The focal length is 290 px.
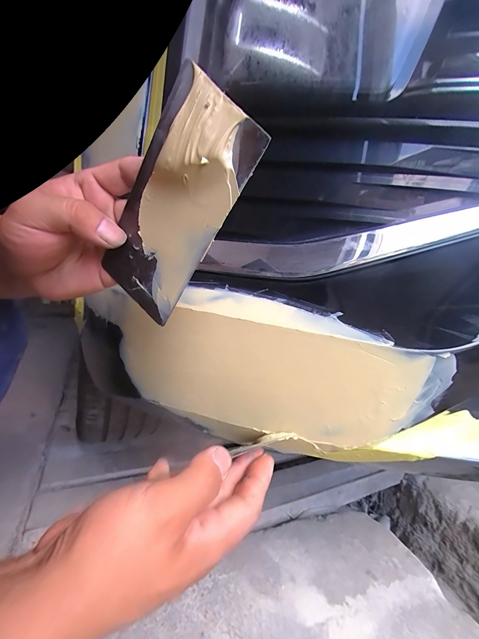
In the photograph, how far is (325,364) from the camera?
8.68 inches

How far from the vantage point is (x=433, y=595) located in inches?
18.06

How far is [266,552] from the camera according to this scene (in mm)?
501

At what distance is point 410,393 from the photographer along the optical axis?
20.5 cm

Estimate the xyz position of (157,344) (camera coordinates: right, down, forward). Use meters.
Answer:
(-0.081, 0.025, 0.283)

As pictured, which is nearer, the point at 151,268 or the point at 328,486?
the point at 151,268

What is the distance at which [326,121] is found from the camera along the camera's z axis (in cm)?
26.2

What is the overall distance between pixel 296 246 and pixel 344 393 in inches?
5.58

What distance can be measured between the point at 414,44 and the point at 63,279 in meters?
0.345

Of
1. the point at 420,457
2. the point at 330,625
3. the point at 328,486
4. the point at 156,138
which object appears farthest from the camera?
the point at 328,486

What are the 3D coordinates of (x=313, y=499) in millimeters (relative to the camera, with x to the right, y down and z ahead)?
(169, 410, 650)

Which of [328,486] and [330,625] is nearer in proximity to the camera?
[330,625]

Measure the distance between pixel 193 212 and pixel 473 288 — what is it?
222 millimetres

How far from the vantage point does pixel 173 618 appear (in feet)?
1.257

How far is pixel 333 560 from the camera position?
49.9 centimetres

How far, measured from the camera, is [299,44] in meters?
0.254

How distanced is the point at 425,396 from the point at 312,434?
87 millimetres

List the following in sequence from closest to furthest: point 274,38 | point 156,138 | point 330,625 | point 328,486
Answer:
point 156,138 → point 274,38 → point 330,625 → point 328,486

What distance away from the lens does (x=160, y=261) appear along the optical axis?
0.608ft

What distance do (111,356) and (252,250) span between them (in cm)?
32.6

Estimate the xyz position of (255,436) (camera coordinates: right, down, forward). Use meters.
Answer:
(0.014, 0.104, 0.254)

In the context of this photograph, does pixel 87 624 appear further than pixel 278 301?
No

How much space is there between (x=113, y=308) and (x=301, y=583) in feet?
1.674
